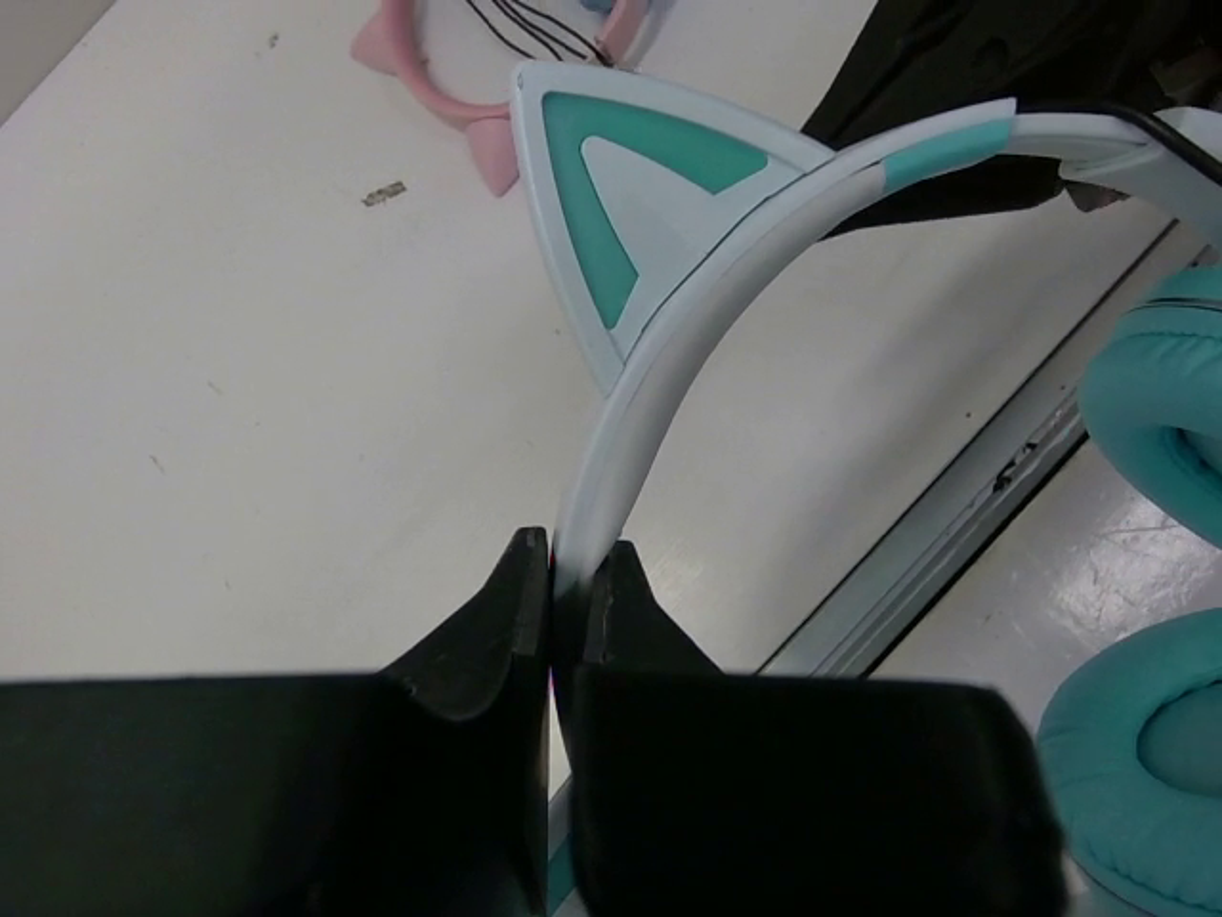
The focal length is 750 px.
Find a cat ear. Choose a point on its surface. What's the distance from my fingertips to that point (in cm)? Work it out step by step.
Where the fingertips would meet: at (580, 549), depth: about 14.9 cm
Cat ear: at (642, 170), depth: about 11.6 cm
Forward = object depth - fingertip depth = 11.6 - 14.9 = -3.3 cm
Right of the fingertips: about 1.1 cm
Down from the fingertips: about -6.2 cm
Distance = sqrt(forward^2 + right^2 + down^2) = sqrt((-3.3)^2 + 1.1^2 + (-6.2)^2) = 7.1 cm
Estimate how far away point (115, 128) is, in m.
0.565
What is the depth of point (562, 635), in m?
0.115
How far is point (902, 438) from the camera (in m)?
0.412
